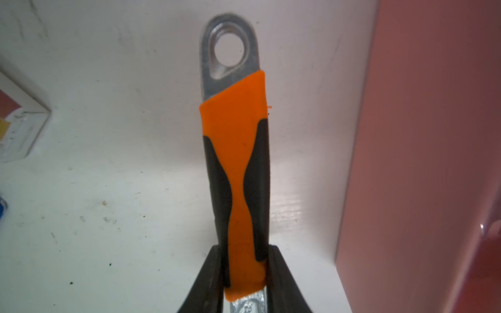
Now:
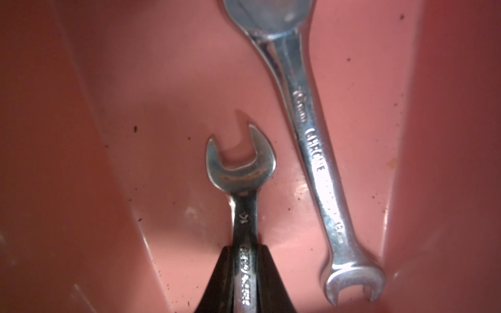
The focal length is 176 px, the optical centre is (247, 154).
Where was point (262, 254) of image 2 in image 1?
on the gripper
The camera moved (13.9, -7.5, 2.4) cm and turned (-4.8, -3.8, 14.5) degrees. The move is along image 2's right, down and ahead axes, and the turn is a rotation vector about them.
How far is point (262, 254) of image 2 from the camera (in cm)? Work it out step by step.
Match in image 1: it moves with the camera, so can't triangulate
Depth ≈ 8.4 cm
